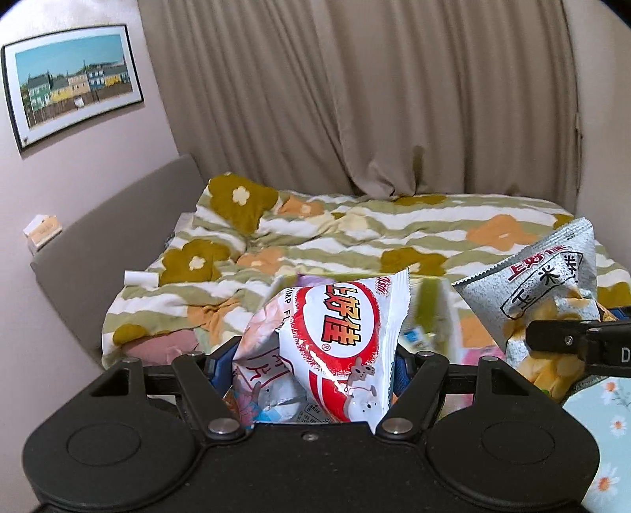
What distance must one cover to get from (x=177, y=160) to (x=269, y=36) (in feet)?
2.65

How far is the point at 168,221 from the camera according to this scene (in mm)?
1291

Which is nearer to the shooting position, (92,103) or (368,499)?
(368,499)

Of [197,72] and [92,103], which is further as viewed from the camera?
[197,72]

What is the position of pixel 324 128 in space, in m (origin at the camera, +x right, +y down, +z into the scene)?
(0.058, -0.690, 1.282)

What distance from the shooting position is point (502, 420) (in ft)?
0.18

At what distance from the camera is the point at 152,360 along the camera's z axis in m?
0.77

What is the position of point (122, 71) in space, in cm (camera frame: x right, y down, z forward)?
(-94.8, -101.5, 97.6)

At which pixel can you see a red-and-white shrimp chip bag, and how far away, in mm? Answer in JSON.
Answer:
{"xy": [335, 336], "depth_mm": 118}

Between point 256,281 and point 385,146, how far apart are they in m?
0.85

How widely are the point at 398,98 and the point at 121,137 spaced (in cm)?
129.6

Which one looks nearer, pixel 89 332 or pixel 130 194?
pixel 89 332

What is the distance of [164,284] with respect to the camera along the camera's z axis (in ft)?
2.97

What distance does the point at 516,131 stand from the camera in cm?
100.1

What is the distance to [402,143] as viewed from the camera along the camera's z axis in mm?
1193

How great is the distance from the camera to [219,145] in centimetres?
145.7

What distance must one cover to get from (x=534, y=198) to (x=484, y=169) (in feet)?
1.05

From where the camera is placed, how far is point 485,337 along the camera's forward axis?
613mm
